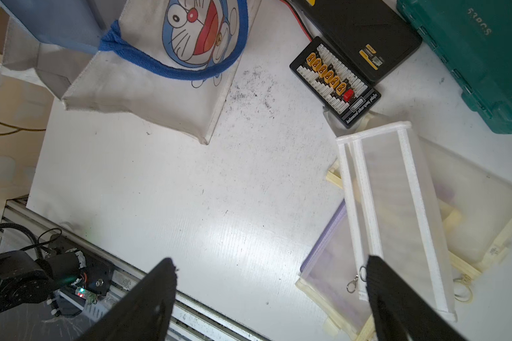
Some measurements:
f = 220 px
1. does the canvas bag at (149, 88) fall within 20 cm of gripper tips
no
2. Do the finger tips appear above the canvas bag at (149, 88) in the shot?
no
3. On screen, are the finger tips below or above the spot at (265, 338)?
above
